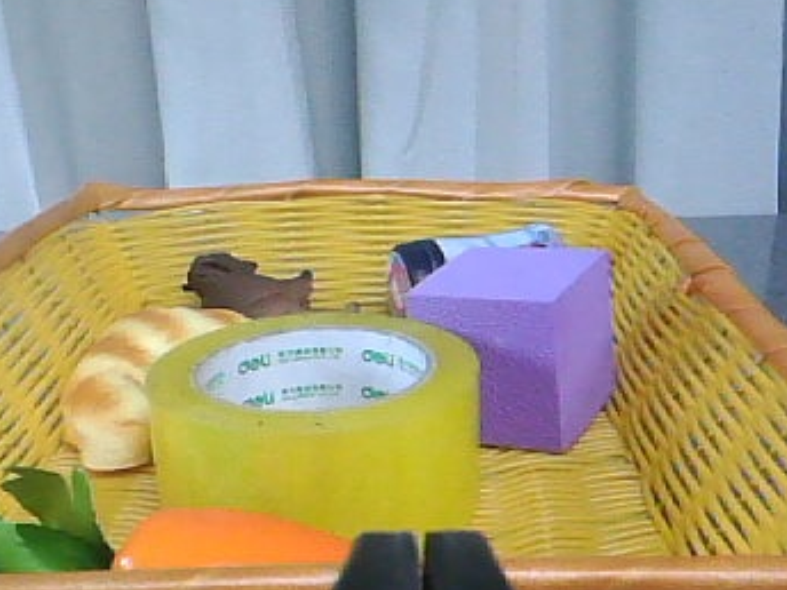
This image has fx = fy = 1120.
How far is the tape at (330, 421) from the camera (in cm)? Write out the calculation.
Actual size ~ 10.2 cm
Edges: (152, 425), (479, 425)
Size in the image = 479 - 152 = 327 px
Depth = focal length * actual size / size in the image = 1120 * 10.2 / 327 = 34.9 cm
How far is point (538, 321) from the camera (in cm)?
39.4
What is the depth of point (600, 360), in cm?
43.4
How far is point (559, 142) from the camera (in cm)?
74.6
